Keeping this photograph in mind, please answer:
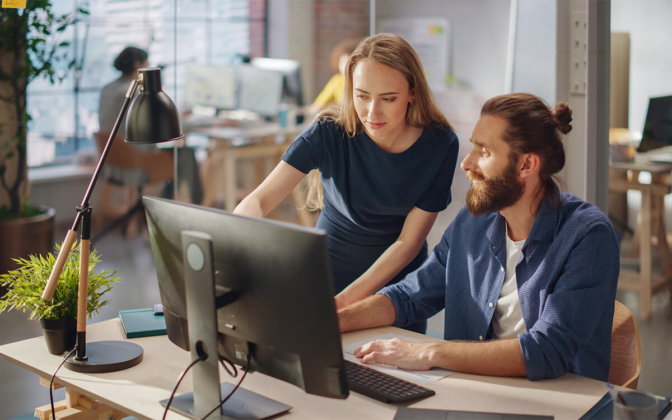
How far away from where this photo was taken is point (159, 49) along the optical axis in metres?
4.20

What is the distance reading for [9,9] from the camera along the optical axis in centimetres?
341

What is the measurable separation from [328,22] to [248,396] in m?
4.58

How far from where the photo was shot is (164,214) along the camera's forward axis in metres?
1.43

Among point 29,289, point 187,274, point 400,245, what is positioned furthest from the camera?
point 400,245

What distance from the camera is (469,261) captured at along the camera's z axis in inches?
73.9

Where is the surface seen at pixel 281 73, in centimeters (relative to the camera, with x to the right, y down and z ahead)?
(-42, -106, 544)

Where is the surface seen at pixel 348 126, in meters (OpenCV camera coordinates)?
(0.04, -0.26, 2.23)

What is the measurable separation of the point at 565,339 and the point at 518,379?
0.45 ft

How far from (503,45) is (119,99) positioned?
2103 mm

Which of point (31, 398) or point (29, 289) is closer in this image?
point (29, 289)

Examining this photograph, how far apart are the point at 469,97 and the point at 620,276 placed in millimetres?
1189

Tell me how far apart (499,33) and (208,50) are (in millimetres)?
2236

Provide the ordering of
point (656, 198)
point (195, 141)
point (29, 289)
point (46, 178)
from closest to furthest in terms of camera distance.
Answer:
point (29, 289) < point (656, 198) < point (46, 178) < point (195, 141)

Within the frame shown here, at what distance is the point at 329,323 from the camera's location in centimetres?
121

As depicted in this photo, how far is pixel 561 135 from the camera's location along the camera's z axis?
1.79 metres

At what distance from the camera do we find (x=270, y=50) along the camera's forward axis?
224 inches

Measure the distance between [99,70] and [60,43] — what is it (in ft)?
0.89

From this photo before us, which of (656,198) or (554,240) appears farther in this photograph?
(656,198)

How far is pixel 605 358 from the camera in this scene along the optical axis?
1.72 m

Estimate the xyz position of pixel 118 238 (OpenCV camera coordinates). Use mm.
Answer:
(-1292, 168, 4160)

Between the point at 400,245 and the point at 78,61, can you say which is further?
the point at 78,61

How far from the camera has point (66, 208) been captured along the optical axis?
3.79 metres
